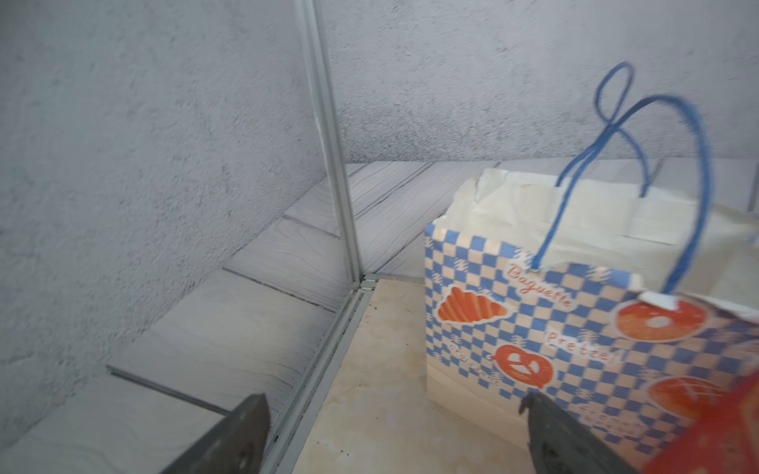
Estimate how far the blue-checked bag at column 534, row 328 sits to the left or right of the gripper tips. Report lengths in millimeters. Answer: The off-center distance of the blue-checked bag at column 534, row 328 from the gripper centerline is 107mm right.
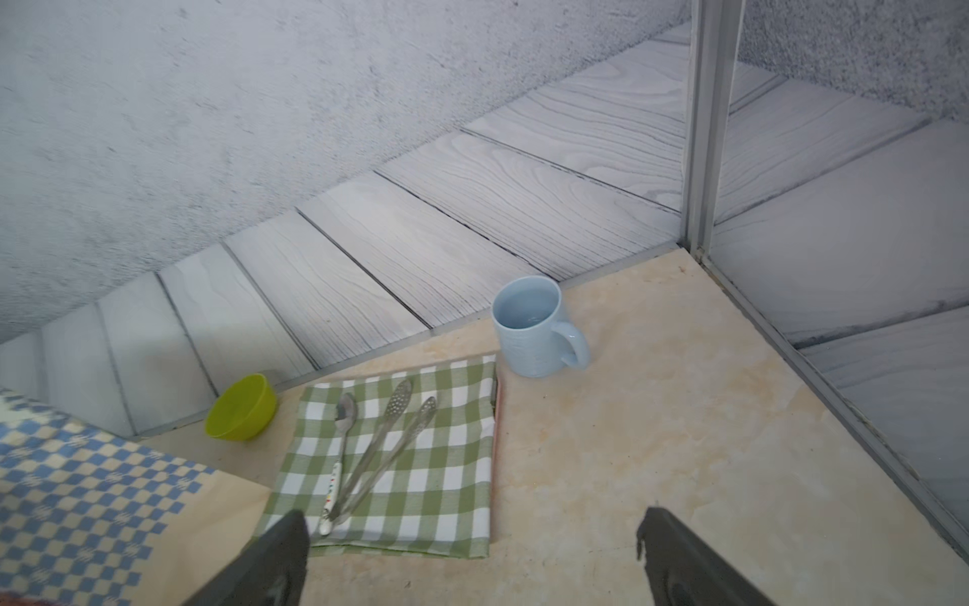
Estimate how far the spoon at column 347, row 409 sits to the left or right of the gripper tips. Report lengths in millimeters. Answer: The off-center distance of the spoon at column 347, row 409 from the gripper centerline is 194mm left.
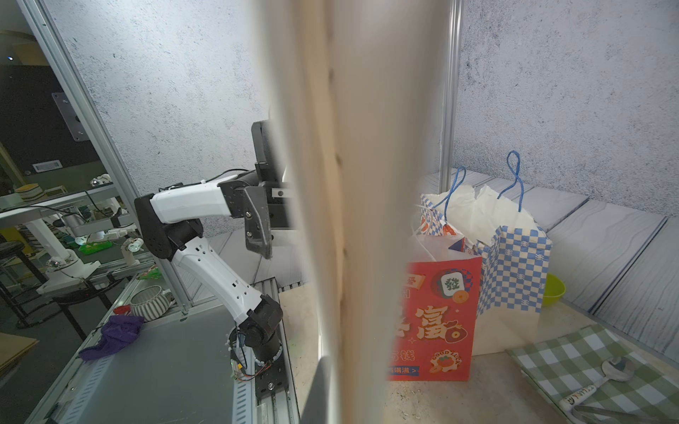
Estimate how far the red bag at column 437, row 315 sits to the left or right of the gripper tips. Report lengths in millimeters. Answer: The off-center distance of the red bag at column 437, row 315 from the gripper centerline is 181mm right.
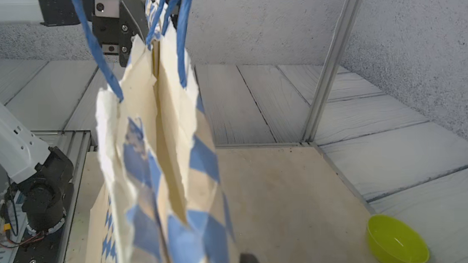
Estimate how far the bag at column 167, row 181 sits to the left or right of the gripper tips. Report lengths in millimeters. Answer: The off-center distance of the bag at column 167, row 181 from the gripper centerline is 10mm left.
